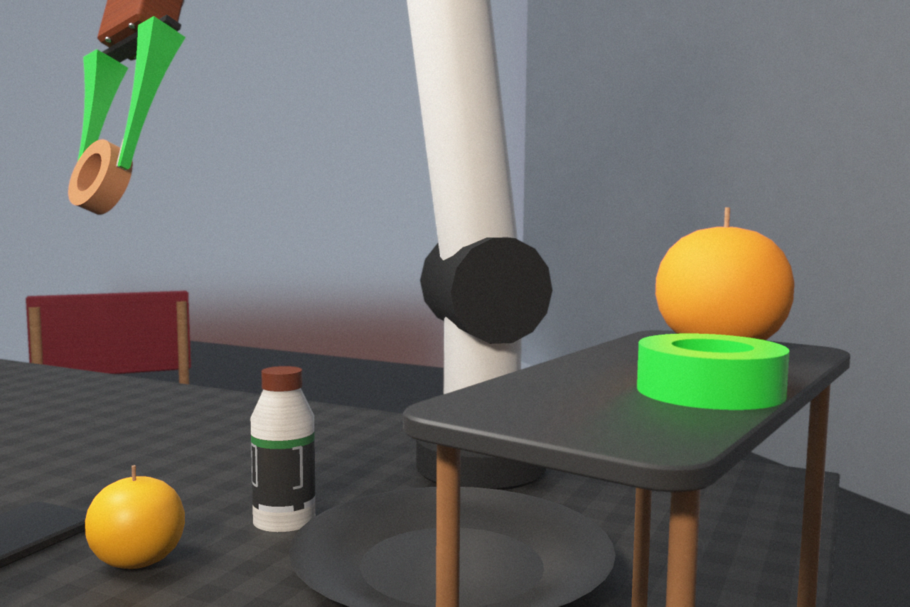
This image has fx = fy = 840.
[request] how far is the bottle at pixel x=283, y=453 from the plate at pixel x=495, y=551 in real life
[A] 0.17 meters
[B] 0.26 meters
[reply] [A]
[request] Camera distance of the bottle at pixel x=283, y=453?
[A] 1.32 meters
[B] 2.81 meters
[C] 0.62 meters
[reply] [C]
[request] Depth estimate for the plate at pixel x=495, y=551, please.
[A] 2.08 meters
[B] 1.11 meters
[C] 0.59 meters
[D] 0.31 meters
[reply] [C]
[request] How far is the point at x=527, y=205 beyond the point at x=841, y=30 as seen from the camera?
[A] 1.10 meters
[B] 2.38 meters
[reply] [B]
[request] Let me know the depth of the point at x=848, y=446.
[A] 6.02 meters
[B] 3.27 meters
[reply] [B]
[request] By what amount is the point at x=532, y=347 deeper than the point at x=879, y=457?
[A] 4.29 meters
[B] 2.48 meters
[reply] [B]
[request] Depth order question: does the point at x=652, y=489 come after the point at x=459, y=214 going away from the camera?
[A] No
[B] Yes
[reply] [A]
